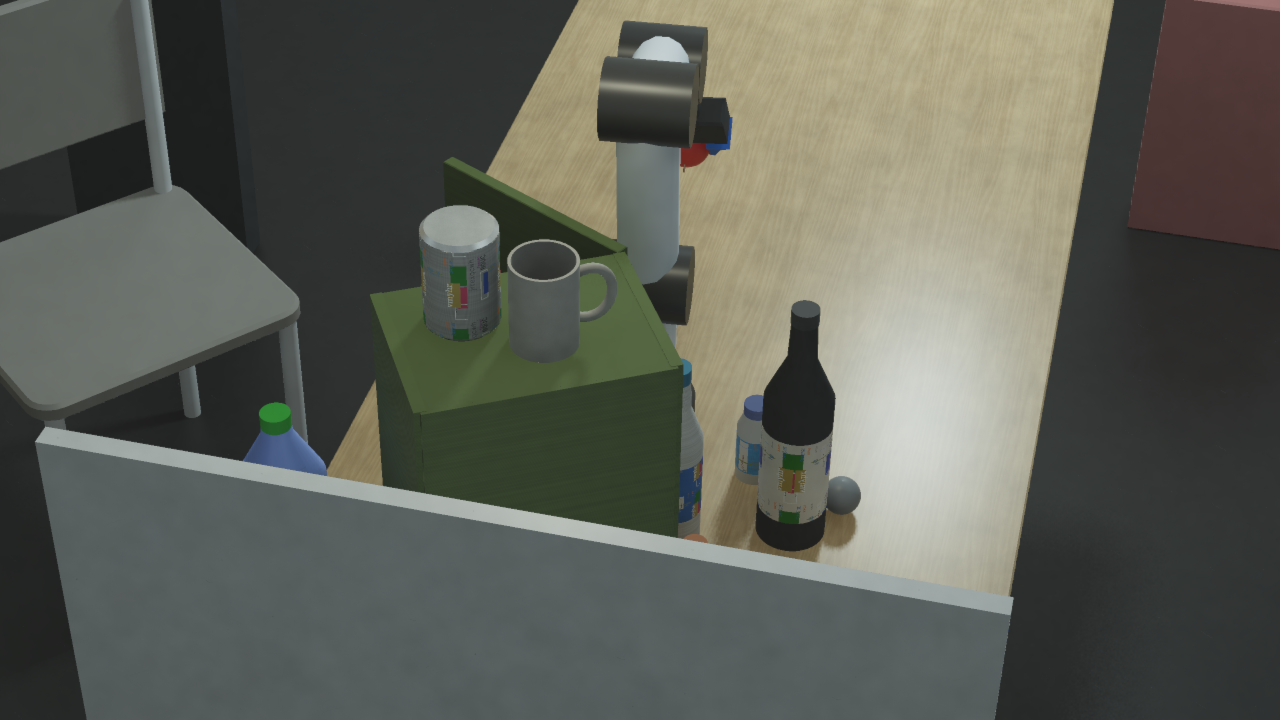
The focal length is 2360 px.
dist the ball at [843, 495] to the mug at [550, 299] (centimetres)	57
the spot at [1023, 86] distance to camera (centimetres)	334
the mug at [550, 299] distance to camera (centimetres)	216
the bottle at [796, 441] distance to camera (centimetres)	247
